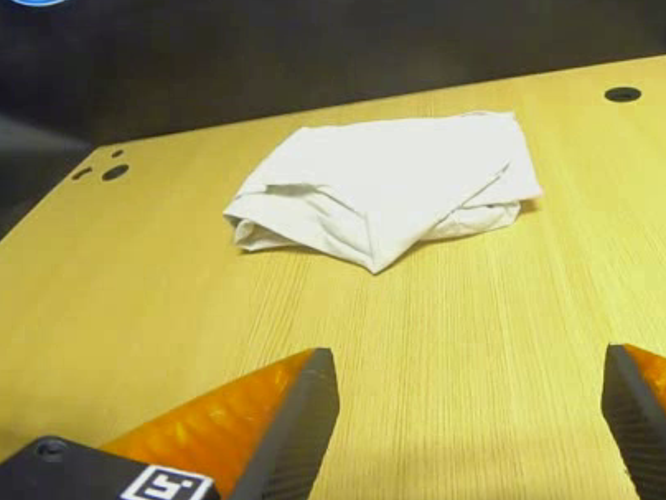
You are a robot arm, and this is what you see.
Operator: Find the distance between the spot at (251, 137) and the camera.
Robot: It's about 86.6 cm away.
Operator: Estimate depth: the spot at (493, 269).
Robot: Roughly 48.0 cm.
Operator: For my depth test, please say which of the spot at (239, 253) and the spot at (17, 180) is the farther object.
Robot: The spot at (17, 180) is the farther one.
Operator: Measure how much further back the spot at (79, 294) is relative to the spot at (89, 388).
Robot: 14.0 cm, approximately.
